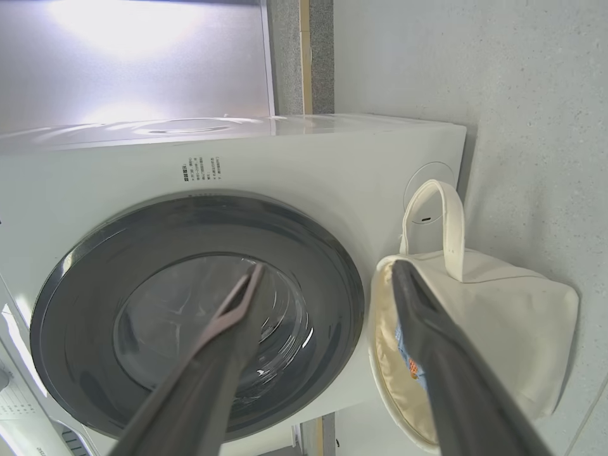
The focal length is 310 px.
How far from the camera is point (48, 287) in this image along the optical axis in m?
0.359

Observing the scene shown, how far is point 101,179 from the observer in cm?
37.9

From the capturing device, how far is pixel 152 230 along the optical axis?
0.390m

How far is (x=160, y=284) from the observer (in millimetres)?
453

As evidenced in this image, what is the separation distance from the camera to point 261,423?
58.5 centimetres

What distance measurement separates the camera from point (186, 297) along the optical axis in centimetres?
48.8

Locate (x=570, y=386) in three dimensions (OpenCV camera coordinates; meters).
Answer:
(0.371, 0.223, 0.396)

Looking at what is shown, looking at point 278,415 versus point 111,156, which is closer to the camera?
point 111,156

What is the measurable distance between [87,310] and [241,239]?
8.09 inches

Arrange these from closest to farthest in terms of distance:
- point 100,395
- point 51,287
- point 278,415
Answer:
1. point 51,287
2. point 100,395
3. point 278,415

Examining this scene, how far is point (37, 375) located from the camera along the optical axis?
0.420 metres

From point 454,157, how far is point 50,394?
65.9 cm

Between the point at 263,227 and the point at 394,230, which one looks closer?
the point at 263,227

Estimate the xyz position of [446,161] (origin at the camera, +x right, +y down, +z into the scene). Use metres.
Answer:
(0.231, -0.107, 0.489)

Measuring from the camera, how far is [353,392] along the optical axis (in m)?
0.634

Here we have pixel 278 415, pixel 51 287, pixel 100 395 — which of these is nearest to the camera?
pixel 51 287

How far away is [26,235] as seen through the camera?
361mm

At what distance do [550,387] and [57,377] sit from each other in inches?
24.33

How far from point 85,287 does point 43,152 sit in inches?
6.20

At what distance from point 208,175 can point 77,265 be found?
177mm

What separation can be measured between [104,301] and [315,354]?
0.340 m

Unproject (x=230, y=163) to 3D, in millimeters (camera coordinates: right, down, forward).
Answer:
(-96, -84, 418)
